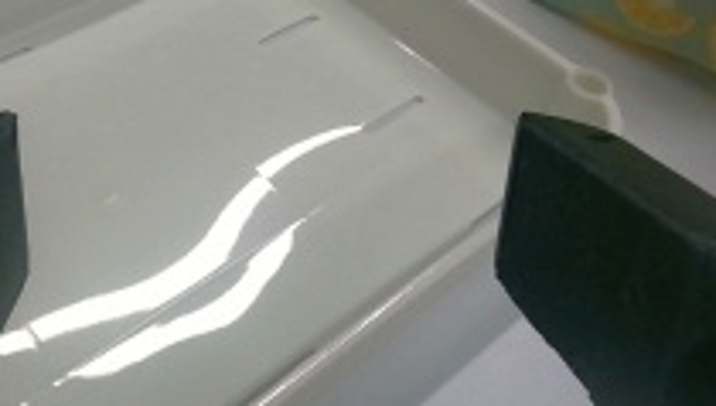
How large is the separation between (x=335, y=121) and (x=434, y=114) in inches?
1.67

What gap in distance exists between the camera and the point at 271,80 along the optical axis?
310mm

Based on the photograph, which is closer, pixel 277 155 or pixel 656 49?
pixel 277 155

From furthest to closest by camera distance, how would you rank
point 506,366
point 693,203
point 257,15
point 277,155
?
point 257,15 > point 277,155 > point 506,366 > point 693,203

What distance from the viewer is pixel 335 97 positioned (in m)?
0.31

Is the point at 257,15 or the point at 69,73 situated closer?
the point at 69,73

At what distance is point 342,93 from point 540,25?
0.11 meters

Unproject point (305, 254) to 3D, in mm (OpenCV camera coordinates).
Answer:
(-19, 18, 260)

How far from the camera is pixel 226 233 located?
10.18 inches

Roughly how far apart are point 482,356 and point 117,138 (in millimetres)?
152

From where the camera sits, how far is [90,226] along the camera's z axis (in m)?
0.25

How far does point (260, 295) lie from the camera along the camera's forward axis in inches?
9.71

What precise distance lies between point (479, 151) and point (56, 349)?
0.18 m

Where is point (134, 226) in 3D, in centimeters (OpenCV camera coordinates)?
(-7.8, 0.8, 25.2)

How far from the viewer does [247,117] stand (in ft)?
0.96

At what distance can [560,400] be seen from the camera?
0.25 m

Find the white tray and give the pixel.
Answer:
(369, 267)

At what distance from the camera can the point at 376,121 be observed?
0.31 meters
